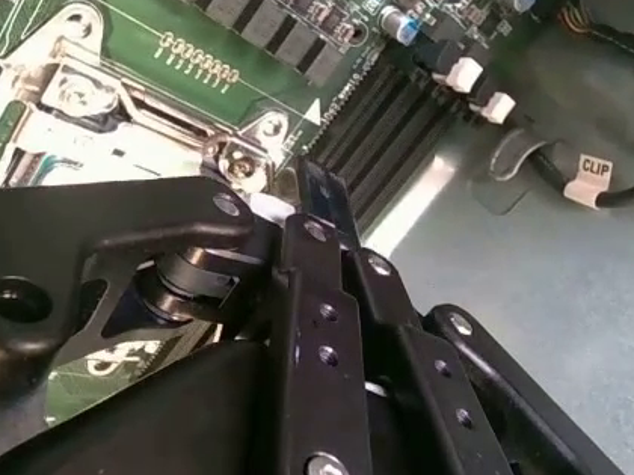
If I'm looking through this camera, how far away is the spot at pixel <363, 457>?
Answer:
7 cm
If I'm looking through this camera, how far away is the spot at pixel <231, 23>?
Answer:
13 cm
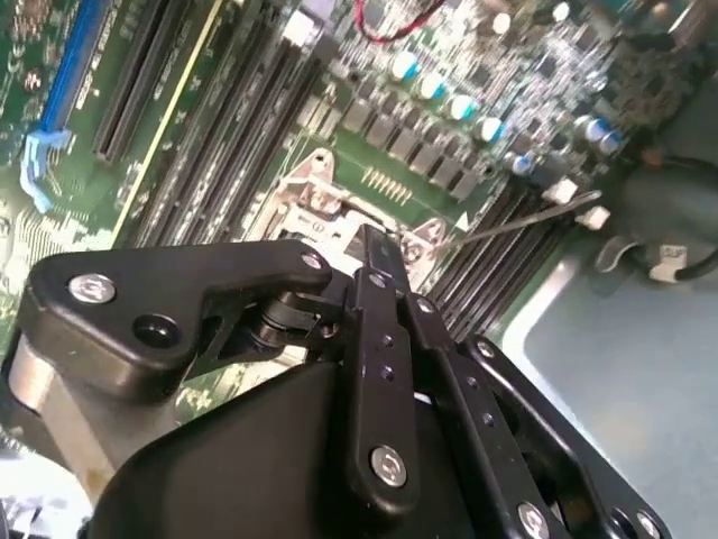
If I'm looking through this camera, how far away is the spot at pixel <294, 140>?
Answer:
17 cm
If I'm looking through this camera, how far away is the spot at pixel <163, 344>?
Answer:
7 cm
